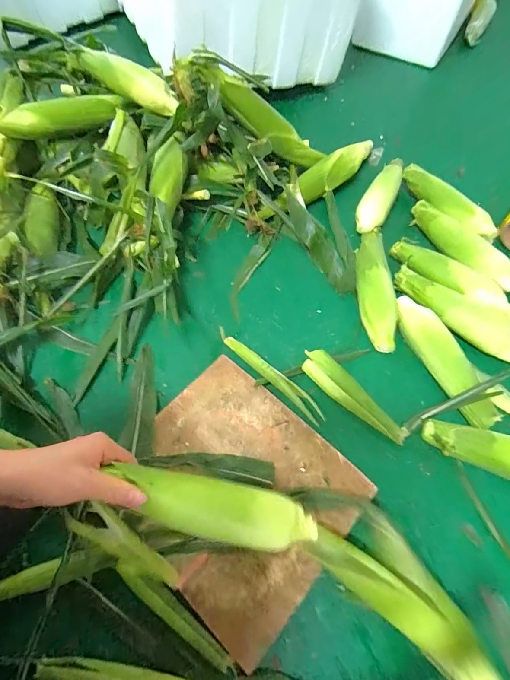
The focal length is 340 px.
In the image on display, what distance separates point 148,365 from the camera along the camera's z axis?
550mm

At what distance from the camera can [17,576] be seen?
410 mm

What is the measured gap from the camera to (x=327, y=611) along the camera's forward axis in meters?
0.414

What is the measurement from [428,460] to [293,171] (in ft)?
2.055

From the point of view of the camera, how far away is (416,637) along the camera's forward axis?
15.10 inches

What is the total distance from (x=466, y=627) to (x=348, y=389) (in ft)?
0.962

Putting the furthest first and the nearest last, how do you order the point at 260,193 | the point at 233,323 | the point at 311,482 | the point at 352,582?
the point at 260,193 > the point at 233,323 > the point at 311,482 > the point at 352,582

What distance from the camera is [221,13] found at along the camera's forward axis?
1.049m

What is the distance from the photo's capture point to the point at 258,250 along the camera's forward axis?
649 millimetres

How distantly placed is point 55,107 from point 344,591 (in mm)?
887

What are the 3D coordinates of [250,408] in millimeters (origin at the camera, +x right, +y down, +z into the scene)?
(-7, 102, 508)

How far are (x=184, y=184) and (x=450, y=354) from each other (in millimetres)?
566

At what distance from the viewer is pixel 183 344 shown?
0.572 m

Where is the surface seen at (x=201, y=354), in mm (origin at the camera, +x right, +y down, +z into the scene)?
(-88, 25, 566)

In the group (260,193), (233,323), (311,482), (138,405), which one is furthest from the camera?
(260,193)

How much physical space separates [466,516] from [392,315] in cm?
29.6

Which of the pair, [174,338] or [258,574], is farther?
[174,338]

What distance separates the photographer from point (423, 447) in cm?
49.3

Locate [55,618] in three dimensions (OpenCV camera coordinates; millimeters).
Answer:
(-230, 322, 395)

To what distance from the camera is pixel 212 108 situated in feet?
1.734

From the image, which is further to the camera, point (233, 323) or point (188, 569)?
point (233, 323)

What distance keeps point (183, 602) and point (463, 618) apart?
31.9 cm

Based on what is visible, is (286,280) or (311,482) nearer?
(311,482)
